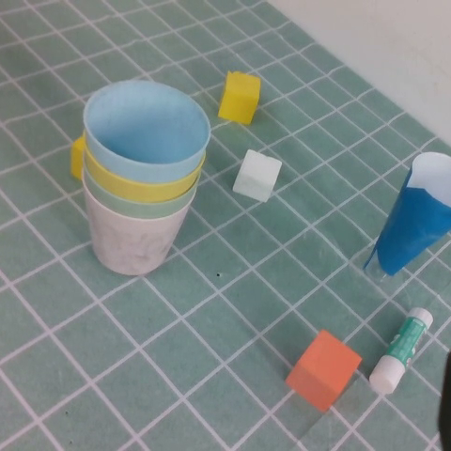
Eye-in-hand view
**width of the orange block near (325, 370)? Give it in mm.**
Around 36 millimeters, I'd say.

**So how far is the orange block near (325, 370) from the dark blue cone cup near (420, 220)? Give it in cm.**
Straight line: 13.0 centimeters.

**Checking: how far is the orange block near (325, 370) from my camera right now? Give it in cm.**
39.1 centimeters or so.

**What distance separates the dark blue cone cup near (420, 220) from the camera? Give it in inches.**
Somewhere near 16.4 inches.

